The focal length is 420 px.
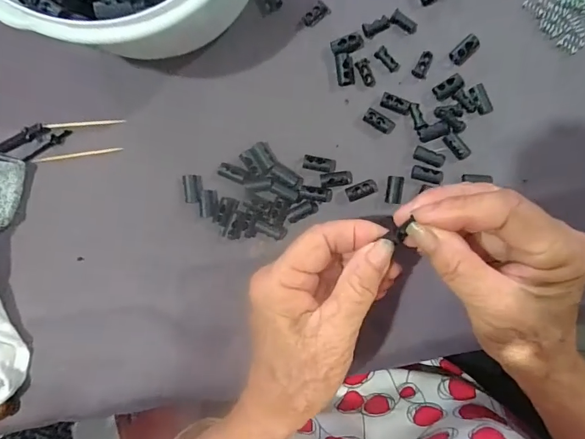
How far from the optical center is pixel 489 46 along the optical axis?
10.42 inches

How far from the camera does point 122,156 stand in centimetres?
29.4

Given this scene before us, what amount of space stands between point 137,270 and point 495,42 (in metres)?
0.283

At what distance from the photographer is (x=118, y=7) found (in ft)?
0.741

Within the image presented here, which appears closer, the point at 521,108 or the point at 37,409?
the point at 521,108

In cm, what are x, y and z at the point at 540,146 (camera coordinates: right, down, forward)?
(16.5, -4.8, 26.5)

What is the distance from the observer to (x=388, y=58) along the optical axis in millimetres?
267

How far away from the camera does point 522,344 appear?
0.197m

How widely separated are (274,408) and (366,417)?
0.376 feet

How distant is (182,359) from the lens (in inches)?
11.94

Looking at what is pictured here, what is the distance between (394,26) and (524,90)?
0.095 m

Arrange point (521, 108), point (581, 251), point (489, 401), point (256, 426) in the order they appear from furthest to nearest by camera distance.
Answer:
1. point (489, 401)
2. point (521, 108)
3. point (256, 426)
4. point (581, 251)

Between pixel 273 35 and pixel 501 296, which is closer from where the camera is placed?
pixel 501 296

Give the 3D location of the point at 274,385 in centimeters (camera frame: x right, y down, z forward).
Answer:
(-0.8, 8.4, 20.8)

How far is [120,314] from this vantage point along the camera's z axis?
302 mm

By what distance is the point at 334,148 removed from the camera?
280 millimetres

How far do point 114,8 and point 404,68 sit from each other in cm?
16.9

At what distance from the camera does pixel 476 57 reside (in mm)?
266

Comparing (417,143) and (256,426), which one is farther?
(417,143)

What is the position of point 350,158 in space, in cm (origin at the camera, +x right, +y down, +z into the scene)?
(4.0, -4.0, 28.0)

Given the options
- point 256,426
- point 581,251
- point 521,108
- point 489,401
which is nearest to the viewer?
point 581,251

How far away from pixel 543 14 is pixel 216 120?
220mm

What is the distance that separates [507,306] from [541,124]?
143 millimetres
